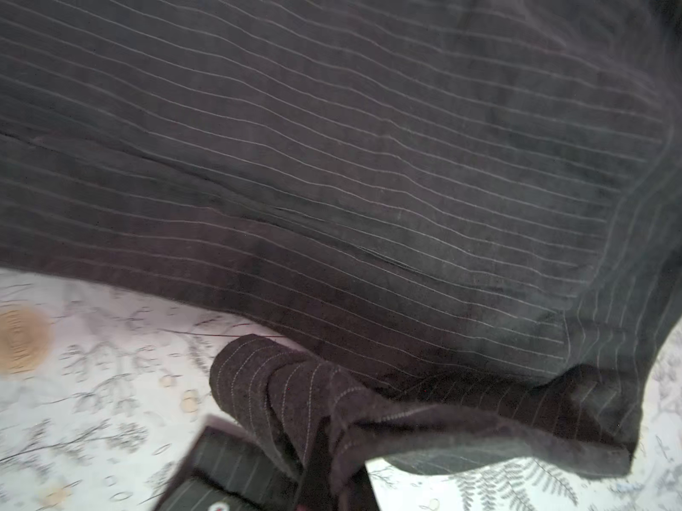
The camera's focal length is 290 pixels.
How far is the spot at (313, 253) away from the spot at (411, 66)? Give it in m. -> Approximately 0.139 m.
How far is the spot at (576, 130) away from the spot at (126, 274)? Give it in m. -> Approximately 0.315 m.
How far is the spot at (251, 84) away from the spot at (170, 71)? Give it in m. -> Approximately 0.049 m.
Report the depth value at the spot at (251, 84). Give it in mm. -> That's 189 mm.
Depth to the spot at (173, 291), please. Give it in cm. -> It's about 18.0 cm away.
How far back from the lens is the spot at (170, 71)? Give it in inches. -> Estimated at 7.2 in.
